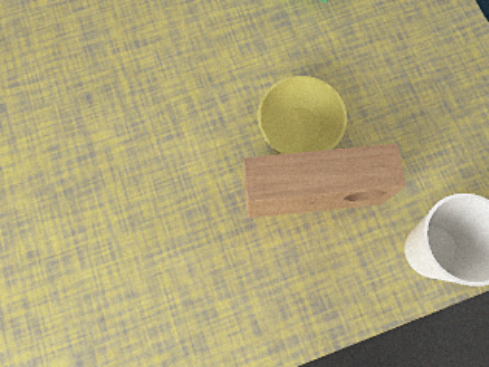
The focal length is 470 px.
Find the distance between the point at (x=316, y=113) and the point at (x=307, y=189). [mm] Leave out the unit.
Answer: 128
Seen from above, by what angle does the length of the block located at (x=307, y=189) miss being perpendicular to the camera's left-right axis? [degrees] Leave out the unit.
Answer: 84
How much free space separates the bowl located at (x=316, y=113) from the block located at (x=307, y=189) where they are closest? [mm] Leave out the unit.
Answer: 6
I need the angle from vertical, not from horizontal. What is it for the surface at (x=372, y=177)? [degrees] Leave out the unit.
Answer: 90
